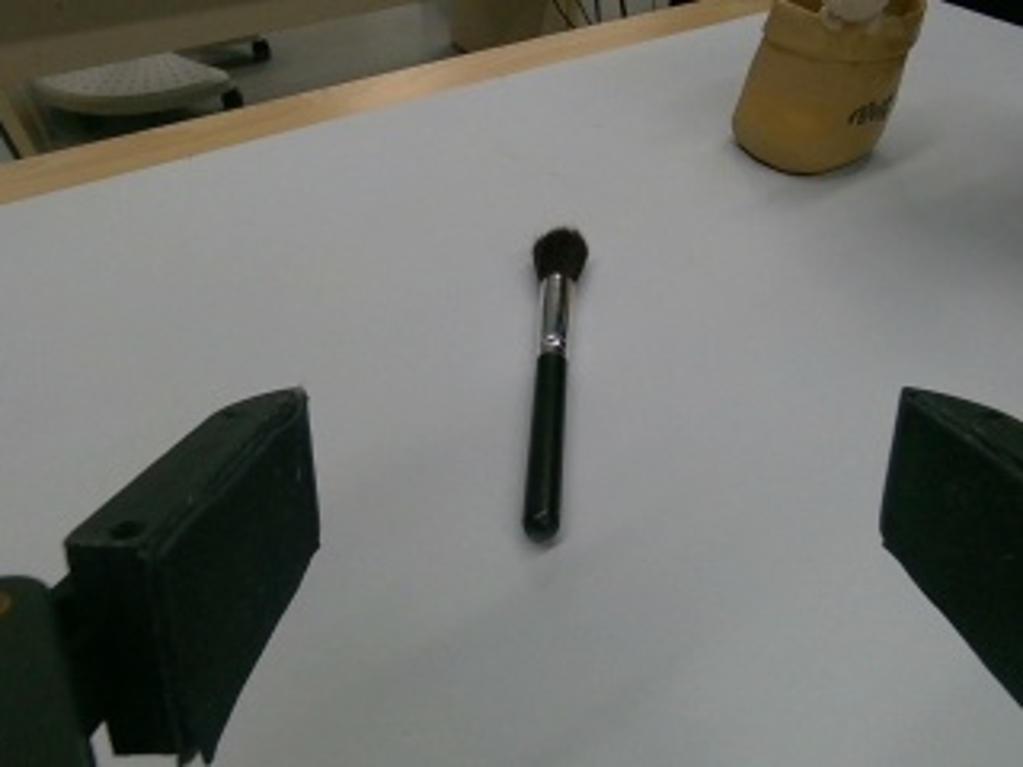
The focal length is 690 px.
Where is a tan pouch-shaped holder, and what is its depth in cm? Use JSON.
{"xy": [826, 71], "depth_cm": 33.3}
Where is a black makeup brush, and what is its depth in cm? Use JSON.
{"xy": [557, 250], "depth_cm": 29.4}
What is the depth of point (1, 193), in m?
0.391
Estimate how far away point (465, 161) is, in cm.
38.0
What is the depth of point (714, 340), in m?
0.277
